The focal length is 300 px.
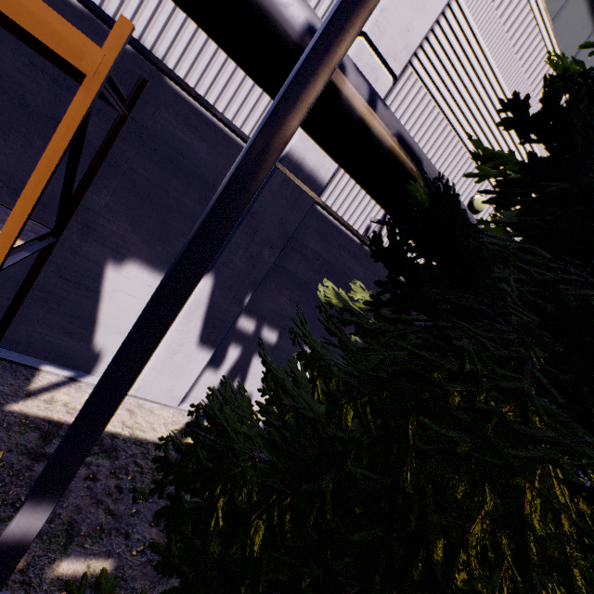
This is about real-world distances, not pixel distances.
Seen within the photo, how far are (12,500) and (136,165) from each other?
14.8ft

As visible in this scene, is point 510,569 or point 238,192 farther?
point 510,569

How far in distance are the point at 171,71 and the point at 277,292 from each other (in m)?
3.94

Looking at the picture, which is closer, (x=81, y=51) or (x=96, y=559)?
(x=81, y=51)

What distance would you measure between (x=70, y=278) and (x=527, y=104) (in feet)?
19.8

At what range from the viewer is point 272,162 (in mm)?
1808

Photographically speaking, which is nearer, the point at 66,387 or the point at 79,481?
the point at 79,481

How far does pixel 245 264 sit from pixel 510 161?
4.14 meters

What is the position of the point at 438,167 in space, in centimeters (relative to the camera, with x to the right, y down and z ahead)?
(313, -286, 656)

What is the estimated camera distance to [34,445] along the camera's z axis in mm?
3883

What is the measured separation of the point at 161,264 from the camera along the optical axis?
5215 mm

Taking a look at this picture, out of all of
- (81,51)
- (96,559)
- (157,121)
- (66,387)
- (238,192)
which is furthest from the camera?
(66,387)

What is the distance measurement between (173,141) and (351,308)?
381 centimetres

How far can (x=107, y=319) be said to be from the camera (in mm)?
5215

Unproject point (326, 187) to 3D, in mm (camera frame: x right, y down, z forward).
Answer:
(571, -2131, 5805)

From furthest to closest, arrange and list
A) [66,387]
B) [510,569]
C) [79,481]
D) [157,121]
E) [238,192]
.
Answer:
[66,387]
[157,121]
[79,481]
[510,569]
[238,192]

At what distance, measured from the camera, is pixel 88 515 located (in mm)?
3555

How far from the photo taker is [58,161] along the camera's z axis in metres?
2.77

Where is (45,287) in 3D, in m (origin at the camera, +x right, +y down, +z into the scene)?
(-3.99, -0.15, 4.72)

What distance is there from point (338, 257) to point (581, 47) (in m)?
4.35

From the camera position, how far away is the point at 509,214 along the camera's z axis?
3857 millimetres

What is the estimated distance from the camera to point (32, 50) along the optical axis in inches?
148

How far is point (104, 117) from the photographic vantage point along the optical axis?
4.25 metres
